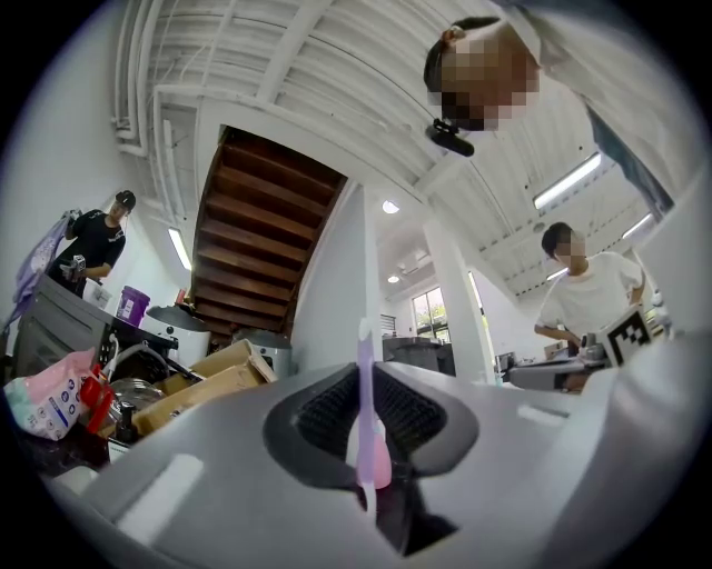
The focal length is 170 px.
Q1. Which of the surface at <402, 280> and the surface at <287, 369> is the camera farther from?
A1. The surface at <402, 280>

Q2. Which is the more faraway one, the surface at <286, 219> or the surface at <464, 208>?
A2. The surface at <464, 208>

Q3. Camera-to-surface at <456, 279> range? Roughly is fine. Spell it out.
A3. One hundred thirty centimetres

